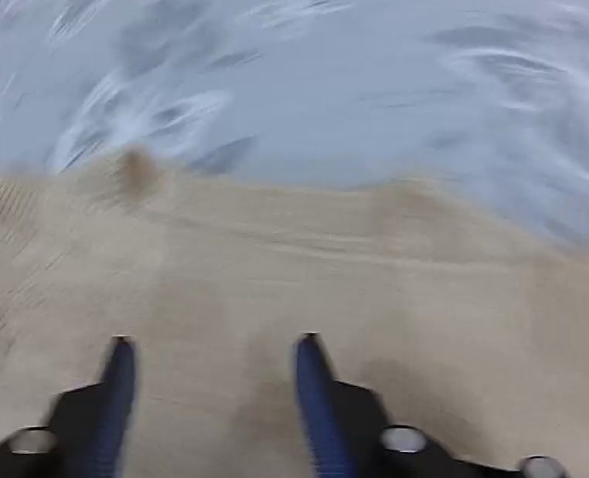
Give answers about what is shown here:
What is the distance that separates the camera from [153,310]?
0.607ft

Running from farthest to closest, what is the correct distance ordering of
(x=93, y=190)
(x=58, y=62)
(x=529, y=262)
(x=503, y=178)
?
1. (x=58, y=62)
2. (x=93, y=190)
3. (x=503, y=178)
4. (x=529, y=262)

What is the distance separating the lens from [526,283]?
16.9 cm

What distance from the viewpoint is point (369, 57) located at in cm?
25.1

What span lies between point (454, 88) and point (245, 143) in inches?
4.40

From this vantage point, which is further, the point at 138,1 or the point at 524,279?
the point at 138,1

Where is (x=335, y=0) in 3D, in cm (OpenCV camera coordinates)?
(3.2, -15.4, 28.6)

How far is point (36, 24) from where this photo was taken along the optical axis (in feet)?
1.24

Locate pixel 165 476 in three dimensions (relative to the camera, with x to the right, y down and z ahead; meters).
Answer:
(-0.045, 0.088, 0.157)

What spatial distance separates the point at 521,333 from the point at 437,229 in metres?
0.05

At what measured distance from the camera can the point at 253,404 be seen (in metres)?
0.17

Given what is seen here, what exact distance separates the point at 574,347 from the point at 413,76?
15.5 centimetres

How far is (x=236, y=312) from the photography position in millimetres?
185

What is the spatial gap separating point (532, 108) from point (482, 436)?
0.15 metres

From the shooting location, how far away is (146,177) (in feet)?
0.74

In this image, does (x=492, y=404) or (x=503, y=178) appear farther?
(x=503, y=178)

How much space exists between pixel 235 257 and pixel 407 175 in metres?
0.08

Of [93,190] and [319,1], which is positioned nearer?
[93,190]

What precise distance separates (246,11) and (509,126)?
0.19 meters

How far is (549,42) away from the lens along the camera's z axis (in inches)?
9.09

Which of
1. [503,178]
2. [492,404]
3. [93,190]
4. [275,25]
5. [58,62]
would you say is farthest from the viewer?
[58,62]

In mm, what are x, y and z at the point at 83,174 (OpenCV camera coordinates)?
(-110, -34, 233)

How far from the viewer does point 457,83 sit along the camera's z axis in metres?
0.23
